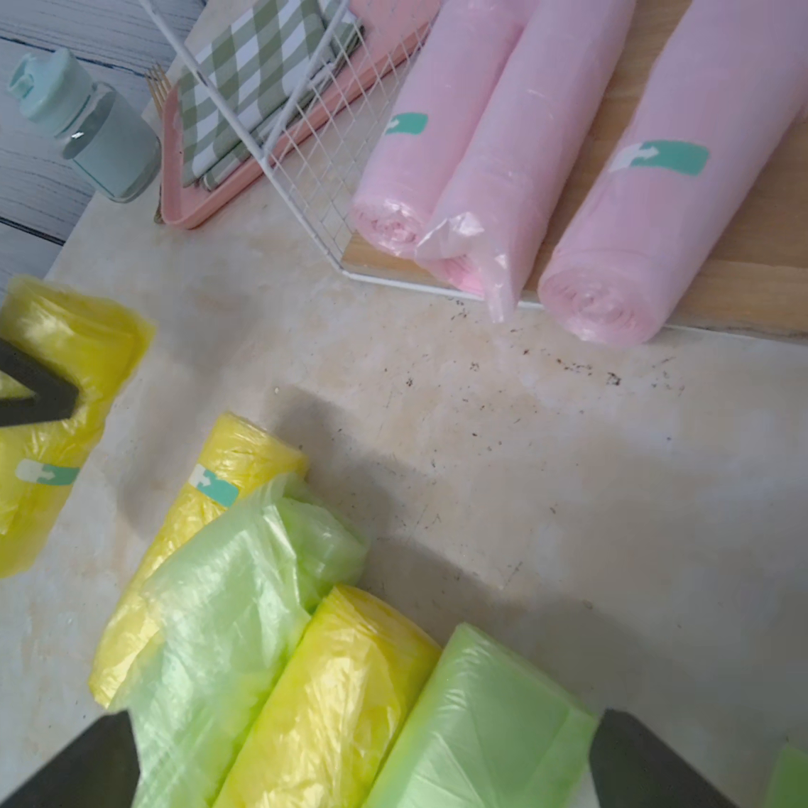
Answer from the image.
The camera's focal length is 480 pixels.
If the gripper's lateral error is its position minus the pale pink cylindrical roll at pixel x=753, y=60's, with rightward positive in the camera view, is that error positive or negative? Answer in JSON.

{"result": "negative"}

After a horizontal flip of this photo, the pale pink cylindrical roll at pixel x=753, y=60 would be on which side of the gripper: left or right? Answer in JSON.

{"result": "left"}

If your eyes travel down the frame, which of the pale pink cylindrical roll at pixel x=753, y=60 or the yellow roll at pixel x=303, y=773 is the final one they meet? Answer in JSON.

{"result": "the yellow roll"}

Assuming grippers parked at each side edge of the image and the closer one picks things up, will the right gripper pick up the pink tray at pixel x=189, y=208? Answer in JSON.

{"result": "no"}

